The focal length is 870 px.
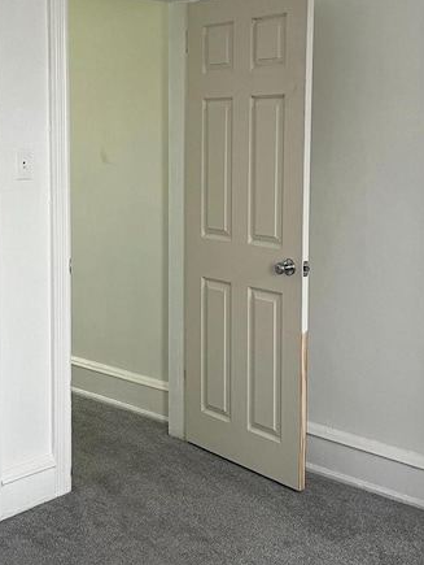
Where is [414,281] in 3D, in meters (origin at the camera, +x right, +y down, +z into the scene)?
(0.81, -0.01, 3.52)

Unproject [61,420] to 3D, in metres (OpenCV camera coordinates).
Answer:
(-0.62, 0.56, 3.61)

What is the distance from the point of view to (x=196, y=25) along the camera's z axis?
12.7ft

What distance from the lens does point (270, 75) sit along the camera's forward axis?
140 inches

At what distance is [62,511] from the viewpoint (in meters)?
3.51

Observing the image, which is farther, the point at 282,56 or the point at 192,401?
the point at 192,401

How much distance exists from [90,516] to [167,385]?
3.58 ft

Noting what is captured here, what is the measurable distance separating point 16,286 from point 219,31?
1432 millimetres

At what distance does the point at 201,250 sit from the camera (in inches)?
159

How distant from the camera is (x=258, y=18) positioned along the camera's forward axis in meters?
3.57

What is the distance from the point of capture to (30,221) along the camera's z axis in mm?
3400

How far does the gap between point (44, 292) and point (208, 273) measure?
2.78 feet

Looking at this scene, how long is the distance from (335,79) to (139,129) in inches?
47.5

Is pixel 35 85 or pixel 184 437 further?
pixel 184 437

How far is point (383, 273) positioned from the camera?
3606 millimetres

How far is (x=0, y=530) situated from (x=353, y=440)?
150 centimetres

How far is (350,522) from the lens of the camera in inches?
136

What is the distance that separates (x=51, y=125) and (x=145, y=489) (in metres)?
1.56

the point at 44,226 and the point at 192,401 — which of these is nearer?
the point at 44,226

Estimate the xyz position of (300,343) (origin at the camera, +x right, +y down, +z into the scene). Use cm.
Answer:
(36, 25, 362)

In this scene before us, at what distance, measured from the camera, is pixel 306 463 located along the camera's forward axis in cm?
400
